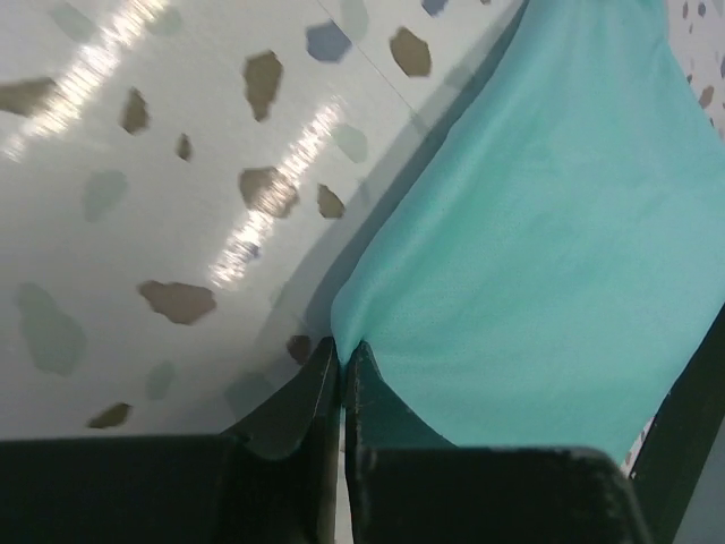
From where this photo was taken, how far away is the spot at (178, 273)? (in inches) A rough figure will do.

It's 5 in away.

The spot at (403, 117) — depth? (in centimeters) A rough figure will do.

Its depth is about 15 cm.

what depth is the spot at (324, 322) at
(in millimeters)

150 mm, roughly.

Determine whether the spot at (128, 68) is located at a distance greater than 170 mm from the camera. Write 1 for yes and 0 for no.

0

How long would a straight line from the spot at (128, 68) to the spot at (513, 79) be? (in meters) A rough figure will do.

Straight line: 0.13 m.

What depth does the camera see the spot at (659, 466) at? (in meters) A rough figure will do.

It's 0.33 m away.

